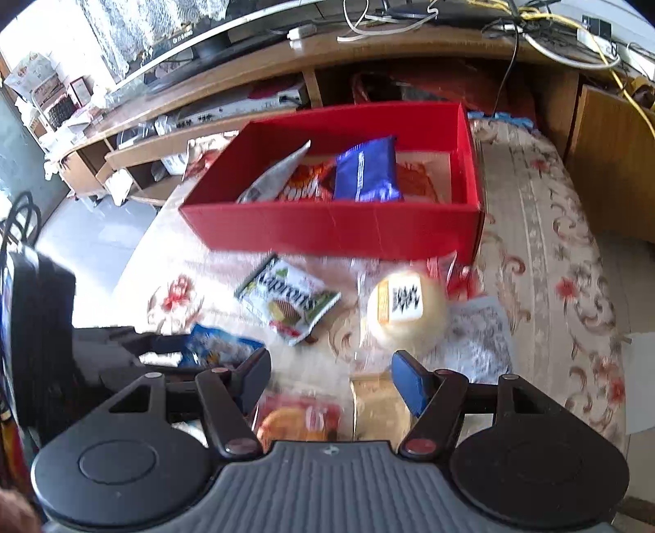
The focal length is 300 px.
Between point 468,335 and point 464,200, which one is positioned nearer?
point 468,335

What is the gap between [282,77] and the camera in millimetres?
459

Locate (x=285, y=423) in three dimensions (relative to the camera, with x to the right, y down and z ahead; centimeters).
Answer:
(-2.7, 8.5, 17.4)

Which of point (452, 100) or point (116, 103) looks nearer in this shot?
point (452, 100)

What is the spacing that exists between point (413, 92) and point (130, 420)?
543mm

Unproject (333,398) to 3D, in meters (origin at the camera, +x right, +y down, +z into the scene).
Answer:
(0.002, 0.084, 0.216)

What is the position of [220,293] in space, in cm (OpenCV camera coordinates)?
(-11.1, 0.8, 29.6)

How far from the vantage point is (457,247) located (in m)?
0.227

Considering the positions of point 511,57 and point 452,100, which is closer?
point 511,57

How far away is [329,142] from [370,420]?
1.080ft

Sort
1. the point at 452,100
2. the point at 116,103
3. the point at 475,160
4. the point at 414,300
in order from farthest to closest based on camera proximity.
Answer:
the point at 116,103, the point at 452,100, the point at 475,160, the point at 414,300

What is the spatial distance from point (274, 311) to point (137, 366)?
0.122 m

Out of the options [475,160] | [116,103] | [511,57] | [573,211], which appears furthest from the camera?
[116,103]

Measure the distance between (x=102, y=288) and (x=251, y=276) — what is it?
44.88 inches

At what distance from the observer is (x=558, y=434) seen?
4.9cm

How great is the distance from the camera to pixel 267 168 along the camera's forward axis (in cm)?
40.3

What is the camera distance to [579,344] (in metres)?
0.180

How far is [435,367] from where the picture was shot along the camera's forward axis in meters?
0.202

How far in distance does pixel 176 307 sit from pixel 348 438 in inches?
8.79

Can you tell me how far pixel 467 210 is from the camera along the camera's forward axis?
7.57 inches

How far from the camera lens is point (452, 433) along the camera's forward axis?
0.061 meters

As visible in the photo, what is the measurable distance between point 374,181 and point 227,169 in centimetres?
18.9

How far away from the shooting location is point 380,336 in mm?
194
